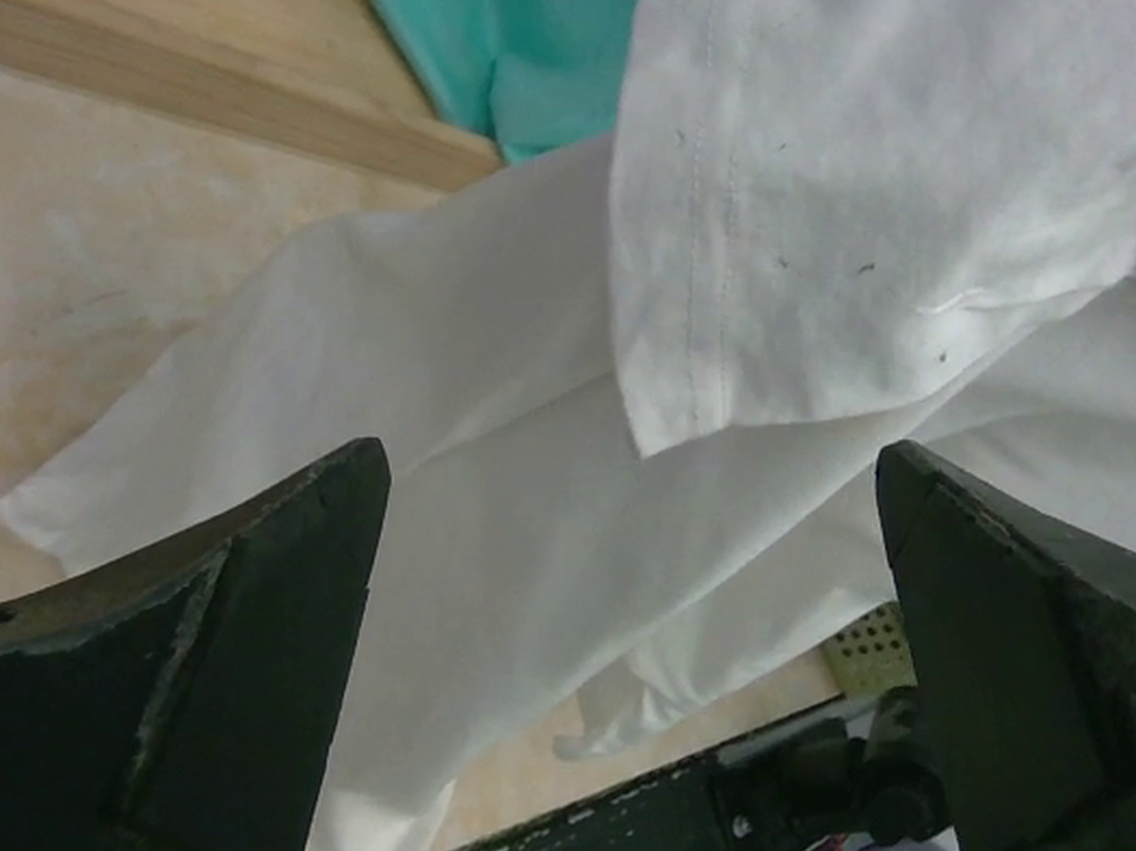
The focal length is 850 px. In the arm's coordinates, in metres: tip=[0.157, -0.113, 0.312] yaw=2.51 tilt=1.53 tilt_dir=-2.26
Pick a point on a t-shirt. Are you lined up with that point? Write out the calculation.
T-shirt: at (920, 113)
Where the gripper would land if it went straight down: (28, 719)
Offset right in the image ≈ 0.012 m
Offset up in the image ≈ 0.057 m
Image right, in the arm's axes = (cos(yaw), sin(yaw)) = (cos(2.51), sin(2.51)) = (-0.807, 0.590)
Image up, in the arm's axes = (-sin(yaw), cos(yaw)) = (-0.590, -0.807)
Move = offset right × image right + offset up × image up = 0.012 × (-0.807, 0.590) + 0.057 × (-0.590, -0.807) = (-0.043, -0.039) m
Target = tip + move = (0.157, -0.113) + (-0.043, -0.039) = (0.114, -0.152) m
Distance to move = √((-0.043)² + (-0.039)²) = 0.058 m
Lined up (within 0.02 m)? 0.058 ≥ 0.02, so no
